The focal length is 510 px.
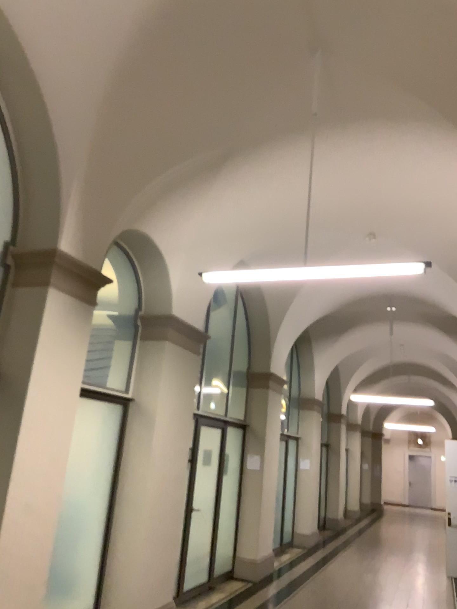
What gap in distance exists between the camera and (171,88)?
3.88m

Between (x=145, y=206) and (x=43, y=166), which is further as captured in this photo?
(x=145, y=206)

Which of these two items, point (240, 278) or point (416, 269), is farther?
point (240, 278)

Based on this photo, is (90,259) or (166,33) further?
(90,259)

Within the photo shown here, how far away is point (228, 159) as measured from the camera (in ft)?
15.9

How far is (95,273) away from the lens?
13.1 ft

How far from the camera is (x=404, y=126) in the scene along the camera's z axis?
4.41 m

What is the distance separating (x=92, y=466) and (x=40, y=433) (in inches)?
52.1

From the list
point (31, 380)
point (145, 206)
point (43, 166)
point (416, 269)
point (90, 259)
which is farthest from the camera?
point (145, 206)

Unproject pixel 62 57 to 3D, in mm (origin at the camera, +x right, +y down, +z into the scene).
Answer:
(-1116, -1623, 3441)

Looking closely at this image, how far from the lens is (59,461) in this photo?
3.56m

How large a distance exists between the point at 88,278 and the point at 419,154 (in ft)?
10.2

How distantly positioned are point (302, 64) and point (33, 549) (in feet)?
13.1

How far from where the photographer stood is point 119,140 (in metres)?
3.93

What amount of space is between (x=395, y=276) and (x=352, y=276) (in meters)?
0.27

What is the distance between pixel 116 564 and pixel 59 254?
2929 mm

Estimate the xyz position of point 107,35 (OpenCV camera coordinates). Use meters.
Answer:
(-0.80, -1.75, 3.41)

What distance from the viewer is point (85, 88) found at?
3.56m

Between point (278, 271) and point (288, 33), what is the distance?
173 cm

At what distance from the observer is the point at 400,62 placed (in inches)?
148

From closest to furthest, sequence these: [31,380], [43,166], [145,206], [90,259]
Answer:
1. [31,380]
2. [43,166]
3. [90,259]
4. [145,206]

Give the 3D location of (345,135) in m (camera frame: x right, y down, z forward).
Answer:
(1.10, -1.52, 4.77)

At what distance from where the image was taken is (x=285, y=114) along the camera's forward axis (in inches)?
177
